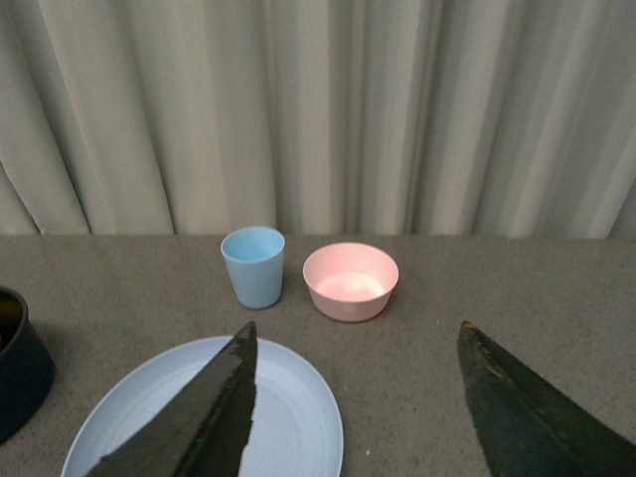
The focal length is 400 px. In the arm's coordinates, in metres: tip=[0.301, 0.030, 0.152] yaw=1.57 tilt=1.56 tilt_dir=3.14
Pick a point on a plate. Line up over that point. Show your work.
Plate: pixel (288, 417)
Where the gripper would land: below the picture
Offset right in the picture ≈ -0.042 m
Offset up in the picture ≈ 0.157 m
Picture right, in the arm's axes = (cos(yaw), sin(yaw)) = (cos(1.57), sin(1.57)) = (0.001, 1.000)
Picture up, in the arm's axes = (-sin(yaw), cos(yaw)) = (-1.000, 0.001)
Move = offset right × picture right + offset up × picture up = -0.042 × (0.001, 1.000) + 0.157 × (-1.000, 0.001) = (-0.157, -0.042) m
Target = tip + move = (0.301, 0.030) + (-0.157, -0.042) = (0.144, -0.012) m
Distance to move = √((-0.157)² + (-0.042)²) = 0.163 m
Lined up before the move (within 0.02 m)? 0.163 ≥ 0.02, so no
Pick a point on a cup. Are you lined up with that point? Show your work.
Cup: pixel (253, 266)
Where the gripper would land: below the picture
Offset right in the picture ≈ -0.087 m
Offset up in the picture ≈ 0.304 m
Picture right, in the arm's axes = (cos(yaw), sin(yaw)) = (cos(1.57), sin(1.57)) = (0.001, 1.000)
Picture up, in the arm's axes = (-sin(yaw), cos(yaw)) = (-1.000, 0.001)
Move = offset right × picture right + offset up × picture up = -0.087 × (0.001, 1.000) + 0.304 × (-1.000, 0.001) = (-0.304, -0.087) m
Target = tip + move = (0.301, 0.030) + (-0.304, -0.087) = (-0.003, -0.057) m
Distance to move = √((-0.304)² + (-0.087)²) = 0.316 m
Lined up (within 0.02 m)? 0.316 ≥ 0.02, so no
